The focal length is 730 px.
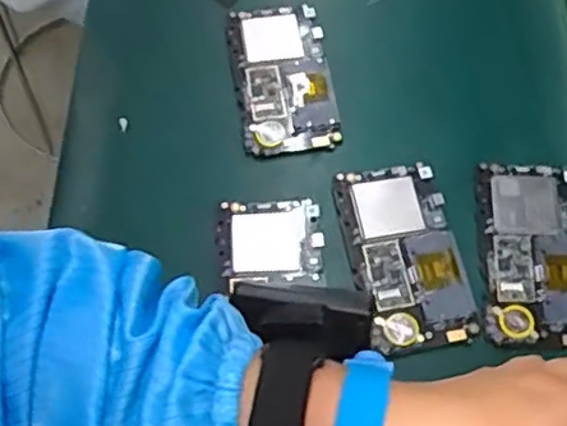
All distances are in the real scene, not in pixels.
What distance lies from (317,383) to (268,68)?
0.941 ft

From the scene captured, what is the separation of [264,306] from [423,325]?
0.126 metres

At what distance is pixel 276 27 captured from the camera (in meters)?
0.550

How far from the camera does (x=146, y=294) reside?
0.322 metres

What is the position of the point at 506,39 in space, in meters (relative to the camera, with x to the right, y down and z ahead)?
(0.165, -0.127, 0.550)

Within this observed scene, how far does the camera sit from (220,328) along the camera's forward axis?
317 millimetres

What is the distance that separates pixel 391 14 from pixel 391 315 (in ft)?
0.837

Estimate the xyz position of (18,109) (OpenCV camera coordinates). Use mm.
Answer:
(-514, -197, 1469)

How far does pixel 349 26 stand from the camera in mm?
571

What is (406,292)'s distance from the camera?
443mm

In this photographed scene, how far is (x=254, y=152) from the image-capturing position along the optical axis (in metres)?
0.500

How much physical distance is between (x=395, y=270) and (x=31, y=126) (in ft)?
3.925

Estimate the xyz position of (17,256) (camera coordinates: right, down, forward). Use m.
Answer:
(-0.121, 0.021, 0.339)

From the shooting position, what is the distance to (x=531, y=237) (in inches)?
17.95

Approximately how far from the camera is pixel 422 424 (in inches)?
11.47

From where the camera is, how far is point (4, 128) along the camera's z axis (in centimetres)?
147.6

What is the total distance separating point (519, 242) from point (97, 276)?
0.264 m
